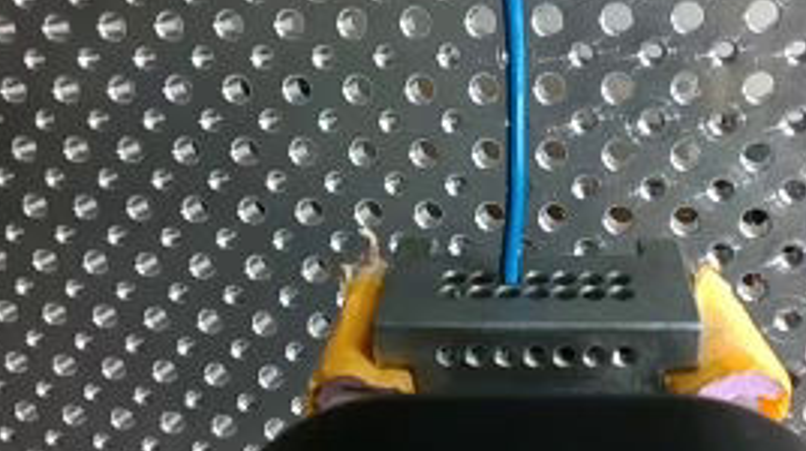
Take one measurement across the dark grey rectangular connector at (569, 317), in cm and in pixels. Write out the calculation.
True span ≈ 3.9 cm
Opposite edges: (377, 317), (696, 317)
Apparent span = 696 − 377 = 319 px
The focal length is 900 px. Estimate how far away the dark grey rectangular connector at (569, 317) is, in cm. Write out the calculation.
Depth = focal length × true span ÷ apparent span = 900 × 3.9 ÷ 319 = 11.0 cm
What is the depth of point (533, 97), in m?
0.269
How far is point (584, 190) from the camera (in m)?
0.277
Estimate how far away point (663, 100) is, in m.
0.262
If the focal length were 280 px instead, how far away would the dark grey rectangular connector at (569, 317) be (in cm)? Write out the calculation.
Depth = focal length × true span ÷ apparent span = 280 × 3.9 ÷ 319 = 3.4 cm
